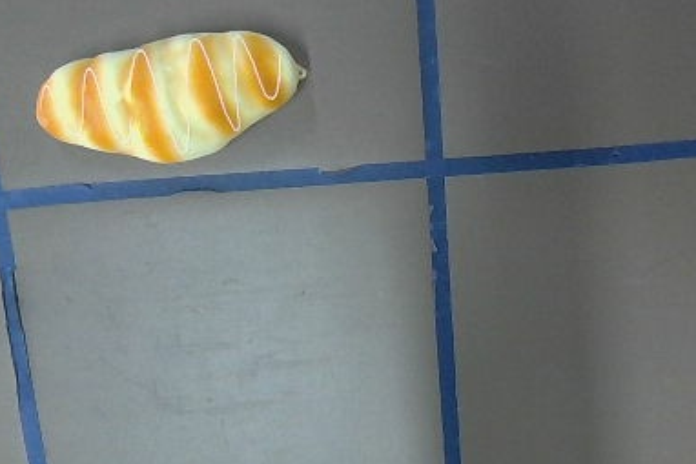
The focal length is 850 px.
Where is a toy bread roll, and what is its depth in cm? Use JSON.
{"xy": [166, 95], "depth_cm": 42.1}
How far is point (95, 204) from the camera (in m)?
0.47
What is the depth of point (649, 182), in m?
0.48
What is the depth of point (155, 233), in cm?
47.0
